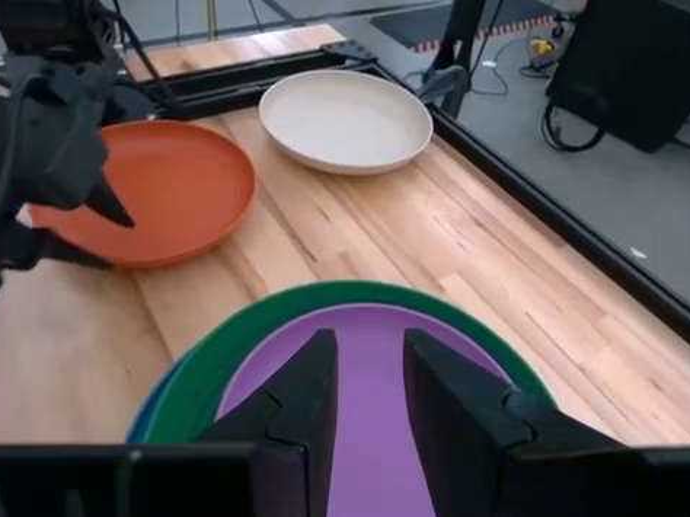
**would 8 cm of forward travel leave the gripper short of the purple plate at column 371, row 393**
yes

